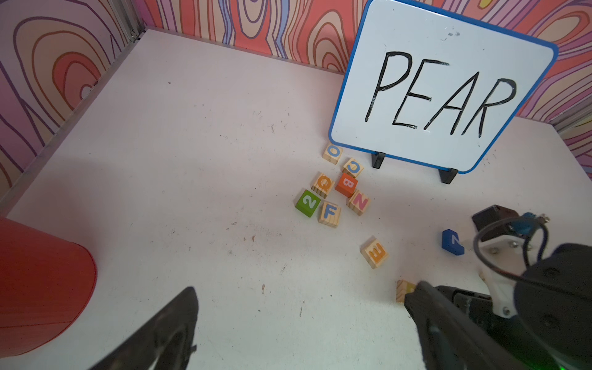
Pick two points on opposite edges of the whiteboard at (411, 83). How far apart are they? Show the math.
Real size ~ 29.8 cm
Edge pixels: (348, 65), (515, 114)
Size in pixels = sqrt((515 - 348)**2 + (114 - 65)**2) = 174 px
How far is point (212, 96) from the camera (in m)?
0.412
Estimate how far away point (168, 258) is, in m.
0.270
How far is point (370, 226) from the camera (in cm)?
34.6
